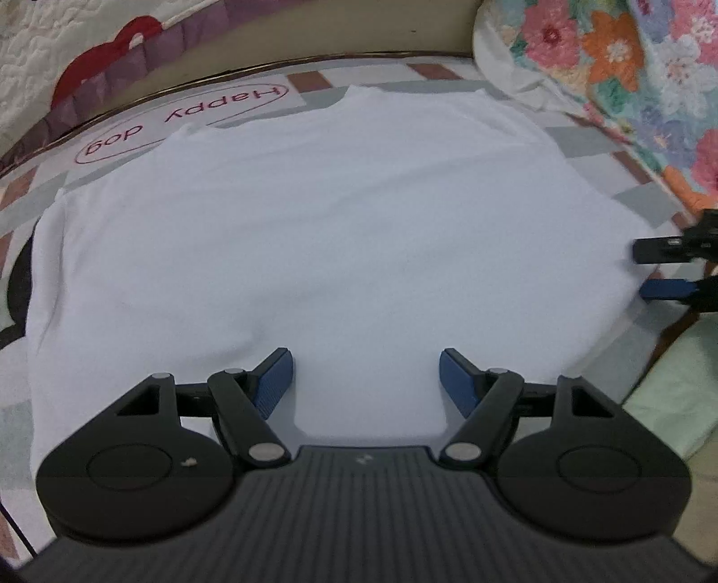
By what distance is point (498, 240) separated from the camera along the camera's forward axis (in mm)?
233

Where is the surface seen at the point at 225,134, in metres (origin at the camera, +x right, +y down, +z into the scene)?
(-0.130, -0.137, 0.280)

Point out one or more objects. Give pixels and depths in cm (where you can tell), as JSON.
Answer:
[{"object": "floral quilt", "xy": [628, 67]}, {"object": "white garment", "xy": [314, 224], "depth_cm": 22.7}]

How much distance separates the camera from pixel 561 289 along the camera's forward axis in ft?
0.676

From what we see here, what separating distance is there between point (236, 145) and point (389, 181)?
0.467 feet

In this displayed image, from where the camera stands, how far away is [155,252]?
0.658 feet

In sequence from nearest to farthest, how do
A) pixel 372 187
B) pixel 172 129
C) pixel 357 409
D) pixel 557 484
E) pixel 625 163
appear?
pixel 557 484 < pixel 357 409 < pixel 372 187 < pixel 172 129 < pixel 625 163

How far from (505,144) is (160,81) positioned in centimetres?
44.8

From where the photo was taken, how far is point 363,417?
0.158 metres

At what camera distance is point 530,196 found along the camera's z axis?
0.263 metres

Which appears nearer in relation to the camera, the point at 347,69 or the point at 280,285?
the point at 280,285

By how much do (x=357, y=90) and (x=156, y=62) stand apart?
0.282 meters

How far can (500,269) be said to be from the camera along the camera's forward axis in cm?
21.8

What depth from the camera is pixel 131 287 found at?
184mm

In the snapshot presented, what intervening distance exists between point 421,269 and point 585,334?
0.124m

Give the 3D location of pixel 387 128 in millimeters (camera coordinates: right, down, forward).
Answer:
(26, -145, 303)

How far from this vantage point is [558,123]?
1.273 feet

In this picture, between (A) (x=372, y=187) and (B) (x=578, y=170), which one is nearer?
(A) (x=372, y=187)
